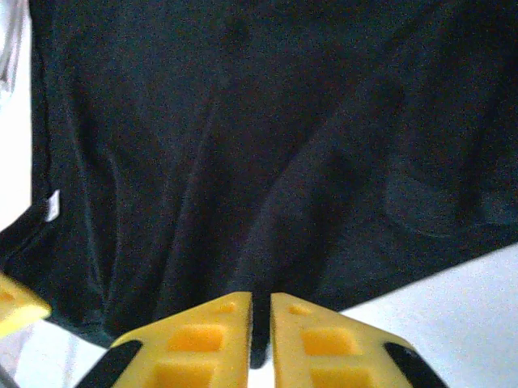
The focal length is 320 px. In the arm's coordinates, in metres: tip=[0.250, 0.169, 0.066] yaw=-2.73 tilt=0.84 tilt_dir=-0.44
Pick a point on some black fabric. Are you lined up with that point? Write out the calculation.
Black fabric: at (319, 153)
Spot straight below the gripper: (334, 286)
Error right in the picture ~ 0.001 m
Error up in the picture ~ 0.054 m
Picture right, in the arm's axes = (cos(yaw), sin(yaw)) = (cos(-2.73), sin(-2.73)) = (-0.916, -0.400)
Picture up, in the arm's axes = (-sin(yaw), cos(yaw)) = (0.400, -0.916)
Move = error right * picture right + error up * picture up = 0.001 * (-0.916, -0.400) + 0.054 * (0.400, -0.916) = (0.021, -0.050) m
Goal = tip + move = (0.250, 0.169) + (0.021, -0.050) = (0.271, 0.119) m
Length of the move = sqrt(0.021**2 + (-0.050)**2) = 0.054 m
Lined up (within 0.02 m)? 0.054 >= 0.02, so no
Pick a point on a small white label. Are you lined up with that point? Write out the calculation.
Small white label: at (53, 213)
Spot straight below the gripper: (334, 286)
Error right in the picture ~ -0.295 m
Error up in the picture ~ 0.042 m
Picture right, in the arm's axes = (cos(yaw), sin(yaw)) = (cos(-2.73), sin(-2.73)) = (-0.916, -0.400)
Picture up, in the arm's axes = (-sin(yaw), cos(yaw)) = (0.400, -0.916)
Move = error right * picture right + error up * picture up = -0.295 * (-0.916, -0.400) + 0.042 * (0.400, -0.916) = (0.287, 0.080) m
Goal = tip + move = (0.250, 0.169) + (0.287, 0.080) = (0.537, 0.249) m
Length of the move = sqrt(0.287**2 + 0.080**2) = 0.298 m
Lined up (within 0.02 m)? 0.298 >= 0.02, so no
